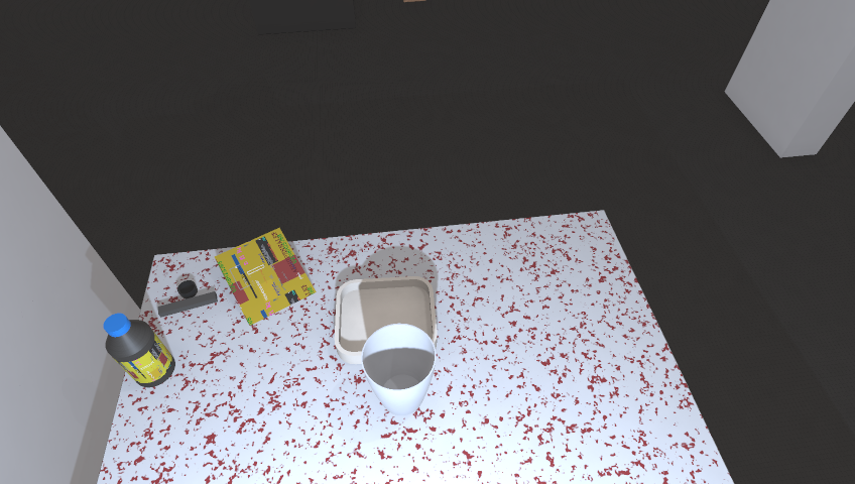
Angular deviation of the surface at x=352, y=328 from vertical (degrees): 90°
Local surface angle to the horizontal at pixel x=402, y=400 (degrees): 83°
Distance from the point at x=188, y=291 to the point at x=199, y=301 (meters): 0.039 meters
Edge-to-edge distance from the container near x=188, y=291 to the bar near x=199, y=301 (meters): 0.007 meters
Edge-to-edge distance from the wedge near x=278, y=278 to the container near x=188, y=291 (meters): 0.047 meters
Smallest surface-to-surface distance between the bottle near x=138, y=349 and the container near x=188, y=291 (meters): 0.100 meters
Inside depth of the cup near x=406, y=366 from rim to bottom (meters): 0.119 meters
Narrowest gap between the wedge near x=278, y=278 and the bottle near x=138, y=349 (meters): 0.121 meters
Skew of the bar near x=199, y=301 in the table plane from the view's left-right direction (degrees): 19°
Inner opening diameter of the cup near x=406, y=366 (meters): 0.096 meters
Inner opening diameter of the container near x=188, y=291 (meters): 0.027 meters
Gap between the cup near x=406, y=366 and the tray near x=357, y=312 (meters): 0.018 meters
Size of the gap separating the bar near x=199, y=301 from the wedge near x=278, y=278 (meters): 0.024 meters
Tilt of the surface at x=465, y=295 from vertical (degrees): 90°
